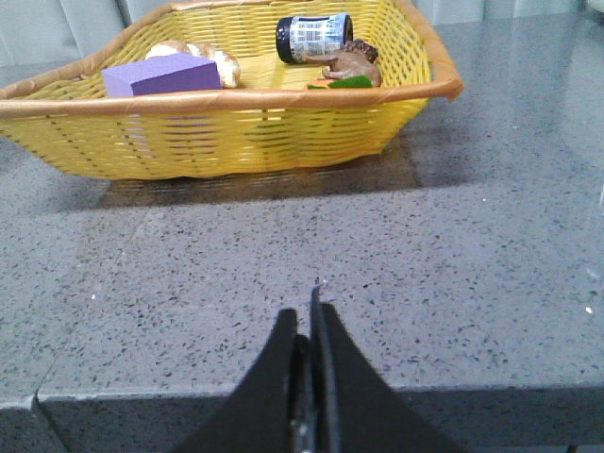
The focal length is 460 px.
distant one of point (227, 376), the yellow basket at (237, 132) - the yellow basket at (237, 132)
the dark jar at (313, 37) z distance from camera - 49.8 cm
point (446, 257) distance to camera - 23.4 cm
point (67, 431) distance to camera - 19.2 cm
